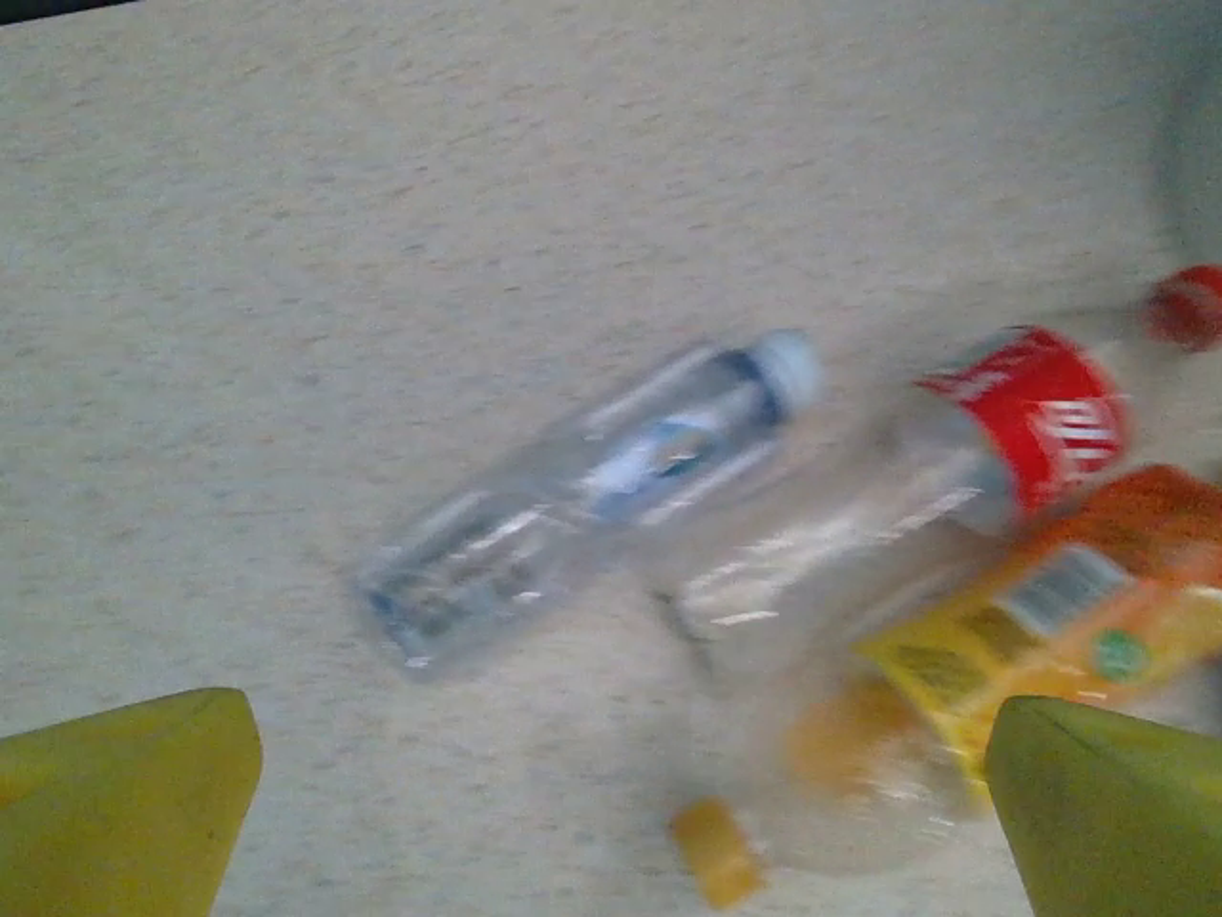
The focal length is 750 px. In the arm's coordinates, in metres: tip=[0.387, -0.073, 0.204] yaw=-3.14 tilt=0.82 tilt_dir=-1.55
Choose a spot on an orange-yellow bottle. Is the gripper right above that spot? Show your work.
Orange-yellow bottle: pixel (1070, 612)
Going straight down, the gripper lands at: (633, 727)
Error right in the image ≈ 0.132 m
Error up in the image ≈ 0.034 m
Image right, in the arm's axes = (cos(yaw), sin(yaw)) = (cos(-3.14), sin(-3.14)) = (-1.000, -0.002)
Image up, in the arm's axes = (-sin(yaw), cos(yaw)) = (0.002, -1.000)
Move = error right · image right + error up · image up = 0.132 · (-1.000, -0.002) + 0.034 · (0.002, -1.000) = (-0.132, -0.034) m
Target = tip + move = (0.387, -0.073) + (-0.132, -0.034) = (0.255, -0.107) m
Distance to move = √((-0.132)² + (-0.034)²) = 0.136 m
Lined up (within 0.02 m)? 0.136 ≥ 0.02, so no
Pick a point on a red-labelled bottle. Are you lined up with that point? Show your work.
Red-labelled bottle: pixel (1032, 409)
Going straight down, the gripper lands at: (633, 727)
Error right in the image ≈ 0.129 m
Error up in the image ≈ 0.098 m
Image right, in the arm's axes = (cos(yaw), sin(yaw)) = (cos(-3.14), sin(-3.14)) = (-1.000, -0.002)
Image up, in the arm's axes = (-sin(yaw), cos(yaw)) = (0.002, -1.000)
Move = error right · image right + error up · image up = 0.129 · (-1.000, -0.002) + 0.098 · (0.002, -1.000) = (-0.129, -0.098) m
Target = tip + move = (0.387, -0.073) + (-0.129, -0.098) = (0.258, -0.171) m
Distance to move = √((-0.129)² + (-0.098)²) = 0.162 m
Lined up (within 0.02 m)? 0.162 ≥ 0.02, so no
